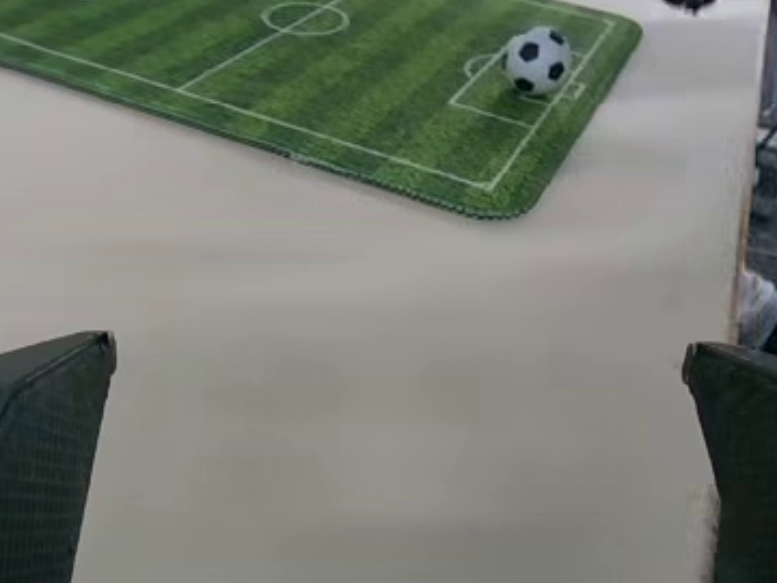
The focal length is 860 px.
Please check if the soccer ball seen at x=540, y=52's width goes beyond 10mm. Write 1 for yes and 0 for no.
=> 1
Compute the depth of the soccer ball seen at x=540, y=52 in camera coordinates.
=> 28cm
